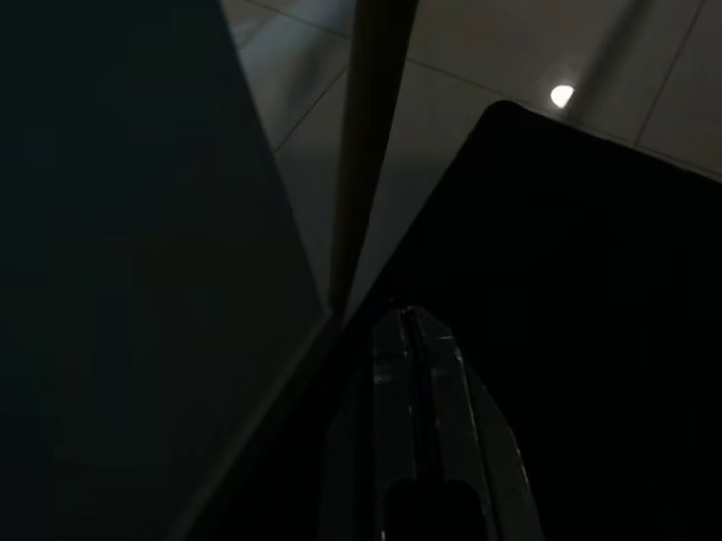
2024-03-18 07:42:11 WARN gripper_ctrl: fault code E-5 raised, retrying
- Say the depth of the floor tiles at (563,96). Tell me briefly.
- Close to 0.985 metres.
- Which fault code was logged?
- The logged fault code was E-5.
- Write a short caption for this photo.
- A gripper hovers over a dark surface beside a pole and a dimly lit tiled floor.
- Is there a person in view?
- No, there is no person in view.
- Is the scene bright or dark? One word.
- Dark
